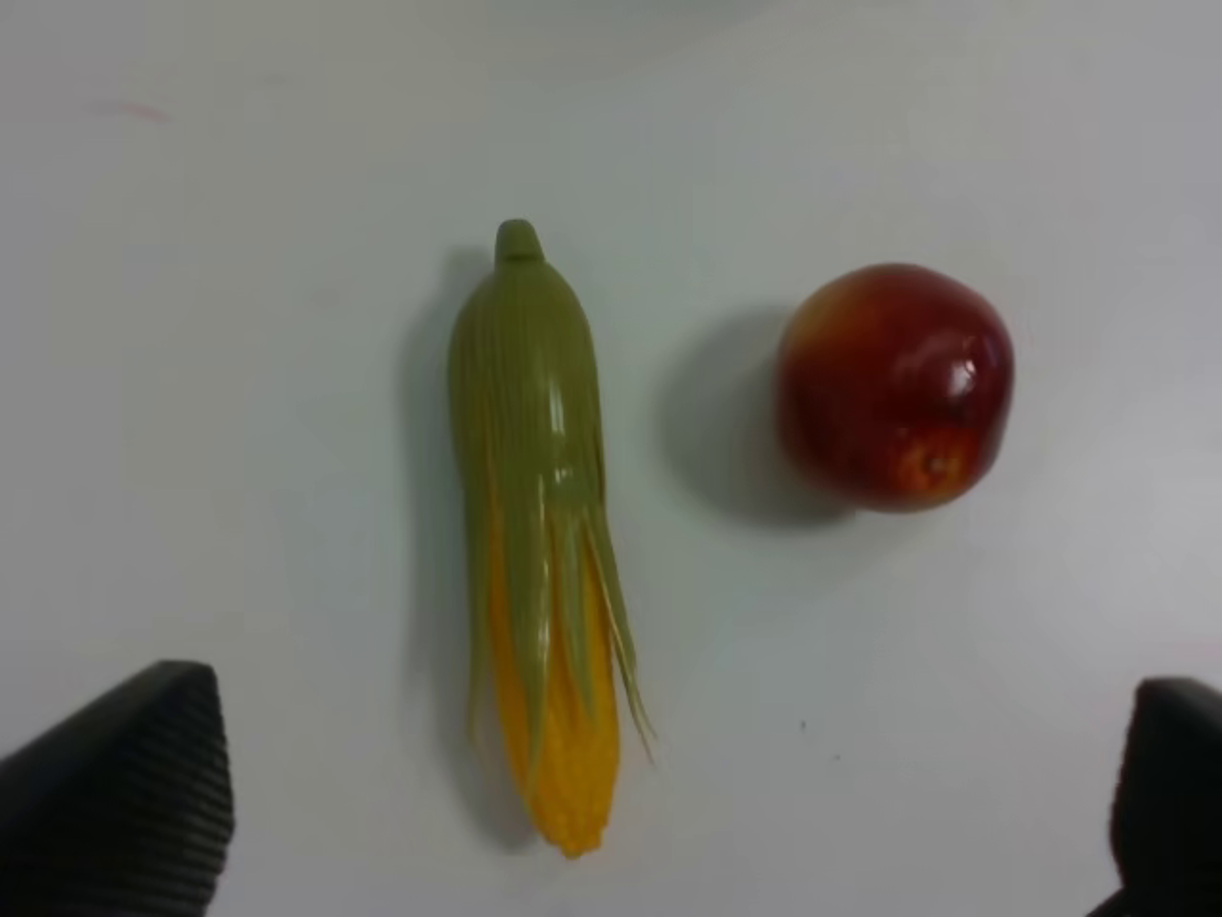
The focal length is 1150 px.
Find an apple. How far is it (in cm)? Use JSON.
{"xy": [898, 354], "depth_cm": 33.5}
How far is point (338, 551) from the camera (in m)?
0.387
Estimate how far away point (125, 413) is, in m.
0.375
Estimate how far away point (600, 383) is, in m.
0.405
